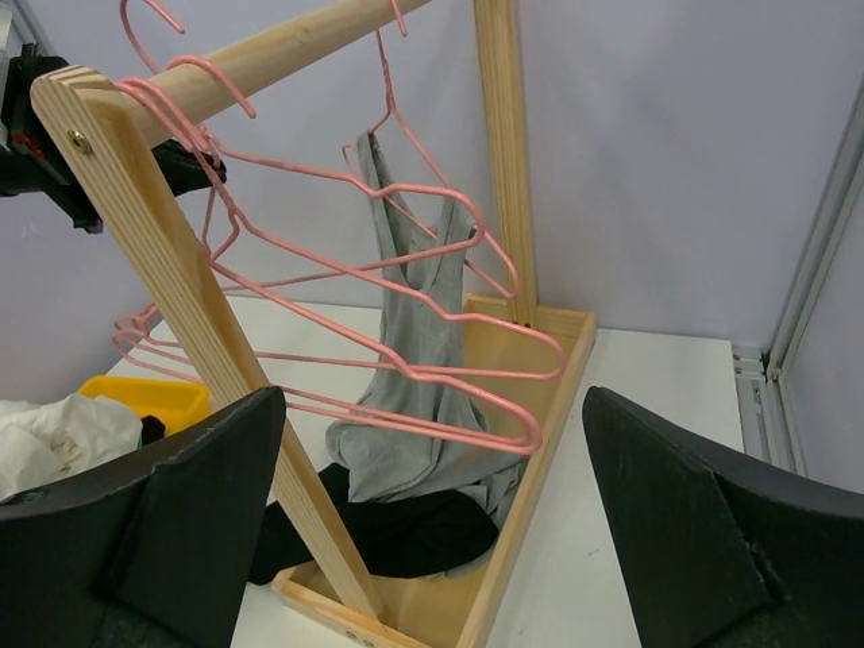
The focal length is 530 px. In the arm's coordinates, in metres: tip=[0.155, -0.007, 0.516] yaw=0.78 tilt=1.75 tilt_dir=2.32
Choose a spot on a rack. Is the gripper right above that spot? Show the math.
Rack: pixel (204, 339)
Where the gripper would land: below the image
Gap right in the image: about -0.149 m
Gap up in the image: about 0.134 m
Image right, in the arm's axes = (cos(yaw), sin(yaw)) = (cos(0.78), sin(0.78)) = (0.711, 0.703)
Image up, in the arm's axes = (-sin(yaw), cos(yaw)) = (-0.703, 0.711)
Move = gap right * image right + gap up * image up = -0.149 * (0.711, 0.703) + 0.134 * (-0.703, 0.711) = (-0.200, -0.009) m
New position = tip + move = (0.155, -0.007) + (-0.200, -0.009) = (-0.045, -0.016) m
Distance to move = sqrt((-0.200)^2 + (-0.009)^2) = 0.200 m
Lined up (within 0.02 m)? 0.200 >= 0.02, so no
